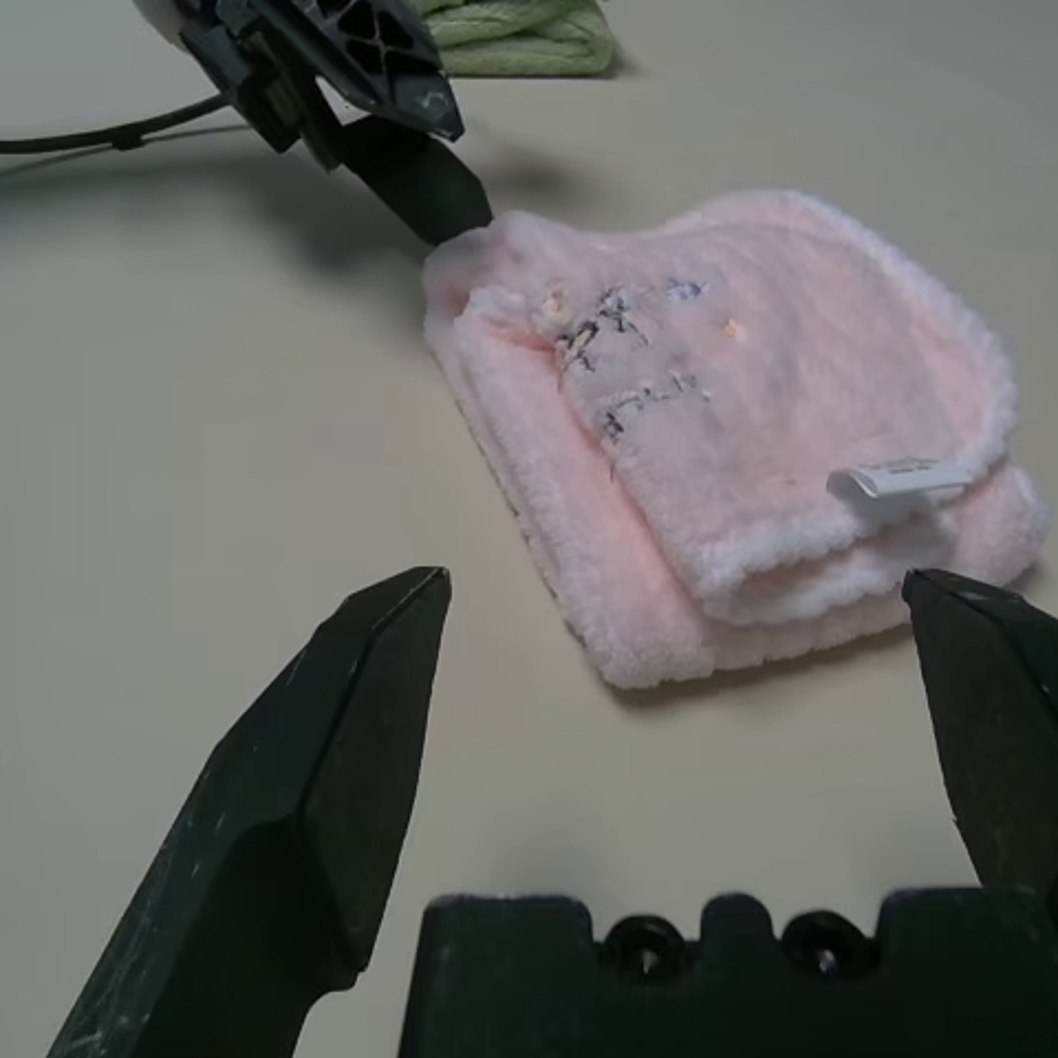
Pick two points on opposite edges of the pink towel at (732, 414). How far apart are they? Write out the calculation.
True span ≈ 14.6 cm
Edge pixels: (496, 473), (998, 348)
Apparent span = √((998 − 496)² + (473 − 348)²) = 517 px
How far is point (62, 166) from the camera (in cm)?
33.2
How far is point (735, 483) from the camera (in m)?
0.210
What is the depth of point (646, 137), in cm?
41.6
